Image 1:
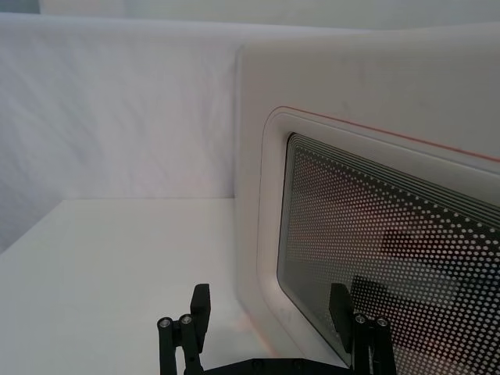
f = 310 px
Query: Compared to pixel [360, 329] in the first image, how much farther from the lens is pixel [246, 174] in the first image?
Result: 4.1 in behind.
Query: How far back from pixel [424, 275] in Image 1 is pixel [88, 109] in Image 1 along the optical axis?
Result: My estimate is 13.4 in.
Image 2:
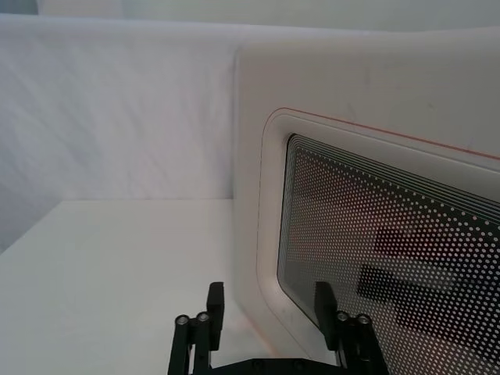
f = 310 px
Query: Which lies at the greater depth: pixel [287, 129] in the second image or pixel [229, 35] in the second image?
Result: My answer is pixel [229, 35] in the second image.
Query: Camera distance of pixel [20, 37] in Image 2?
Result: 17.4 in.
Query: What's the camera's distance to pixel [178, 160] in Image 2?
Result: It's 21.2 in away.
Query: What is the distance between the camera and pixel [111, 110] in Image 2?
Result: Looks like 19.4 in.
